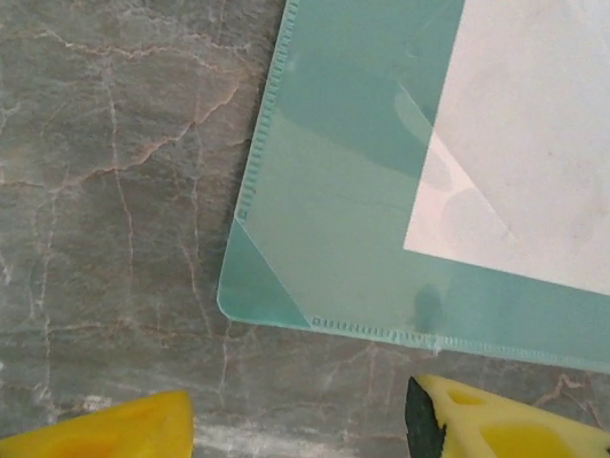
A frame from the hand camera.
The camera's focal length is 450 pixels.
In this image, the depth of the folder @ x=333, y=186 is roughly 12 cm.
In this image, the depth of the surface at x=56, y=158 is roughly 10 cm.
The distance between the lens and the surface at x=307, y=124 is 12 cm.
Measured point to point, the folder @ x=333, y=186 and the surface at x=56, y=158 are 7 cm apart.
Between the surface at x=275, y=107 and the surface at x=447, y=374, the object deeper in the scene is the surface at x=447, y=374.
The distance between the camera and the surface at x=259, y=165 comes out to 11 cm.
